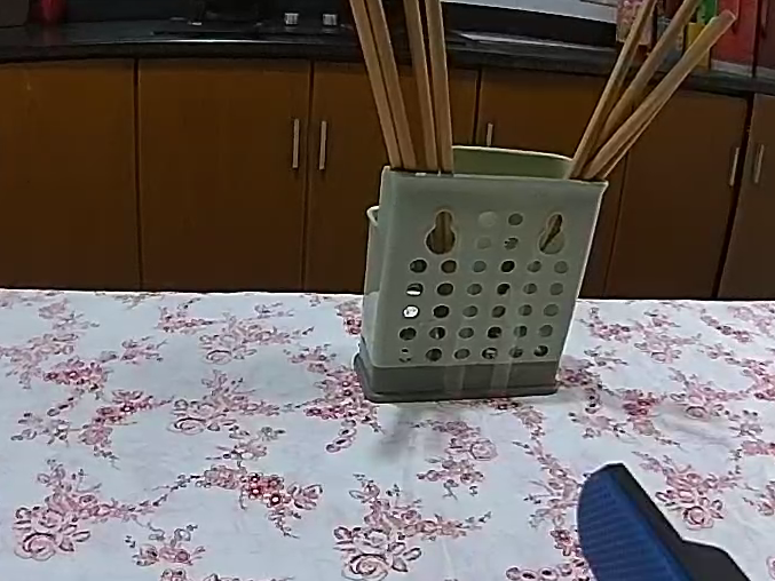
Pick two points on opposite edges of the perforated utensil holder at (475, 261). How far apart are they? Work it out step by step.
Physical size ≈ 15.6 cm
Edge pixels: (470, 397), (490, 147)
Apparent size = sqrt((490 - 470)^2 + (397 - 147)^2) = 251 px
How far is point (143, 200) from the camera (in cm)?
156.0
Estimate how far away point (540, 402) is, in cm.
42.5
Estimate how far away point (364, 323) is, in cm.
43.9
